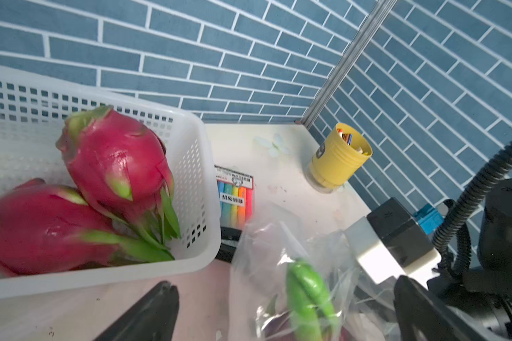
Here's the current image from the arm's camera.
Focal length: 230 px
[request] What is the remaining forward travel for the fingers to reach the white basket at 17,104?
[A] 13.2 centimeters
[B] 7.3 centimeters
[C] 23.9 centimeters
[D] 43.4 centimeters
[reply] [C] 23.9 centimeters
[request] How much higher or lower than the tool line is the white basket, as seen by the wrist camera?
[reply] Up by 0.4 centimeters.
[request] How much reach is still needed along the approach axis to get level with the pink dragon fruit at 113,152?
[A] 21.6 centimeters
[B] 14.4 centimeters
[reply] [B] 14.4 centimeters
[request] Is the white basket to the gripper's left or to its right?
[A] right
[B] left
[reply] [B] left
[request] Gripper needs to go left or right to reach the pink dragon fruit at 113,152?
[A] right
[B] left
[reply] [B] left
